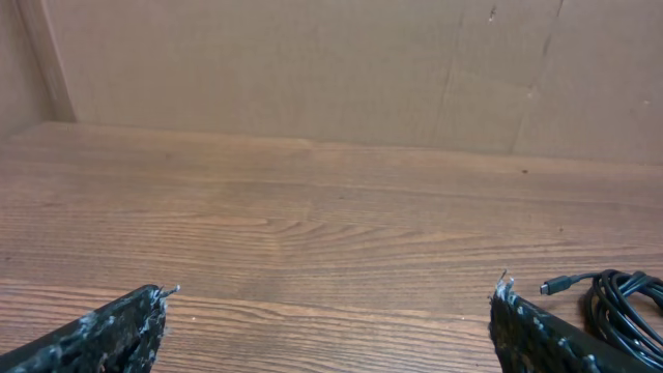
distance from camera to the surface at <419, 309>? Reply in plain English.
About 302 mm from the camera.
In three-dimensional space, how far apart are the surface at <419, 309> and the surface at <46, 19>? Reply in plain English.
710 mm or so.
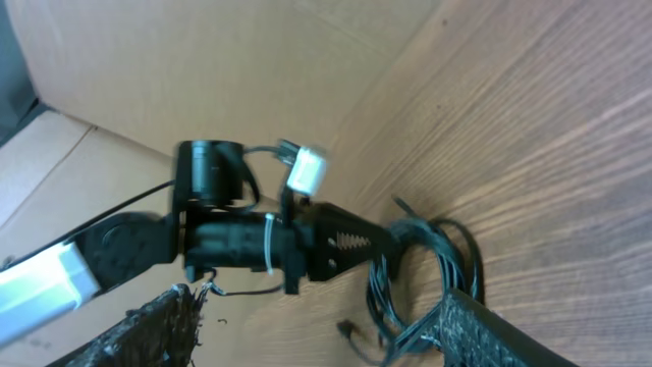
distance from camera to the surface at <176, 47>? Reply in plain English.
About 698 mm from the camera.
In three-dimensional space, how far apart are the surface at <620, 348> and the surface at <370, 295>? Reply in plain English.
212 mm or so.
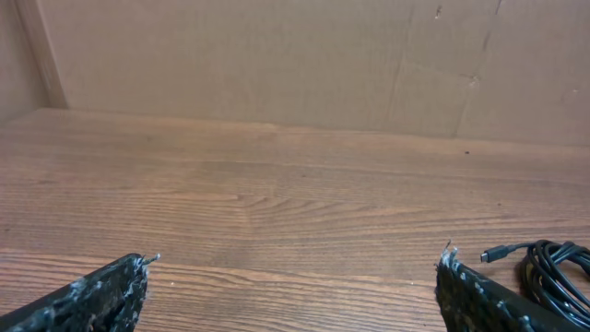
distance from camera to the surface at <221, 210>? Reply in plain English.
About 376 mm from the camera.
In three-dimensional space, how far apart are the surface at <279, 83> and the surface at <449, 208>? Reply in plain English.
371 mm or so.
